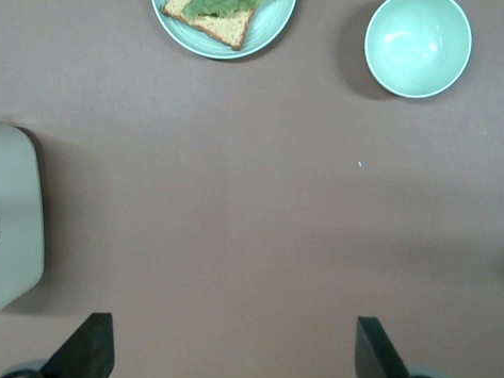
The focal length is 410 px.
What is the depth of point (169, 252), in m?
0.624
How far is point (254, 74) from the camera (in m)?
0.586
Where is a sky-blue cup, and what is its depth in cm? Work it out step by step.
Location: (418, 39)
Edges: (364, 43), (471, 43)
Span in pixels = 471 − 364 = 107 px
True span ≈ 13.4 cm
Distance = focal length × true span / span in pixels = 410 × 13.4 / 107 = 51.3 cm
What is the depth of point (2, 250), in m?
0.512
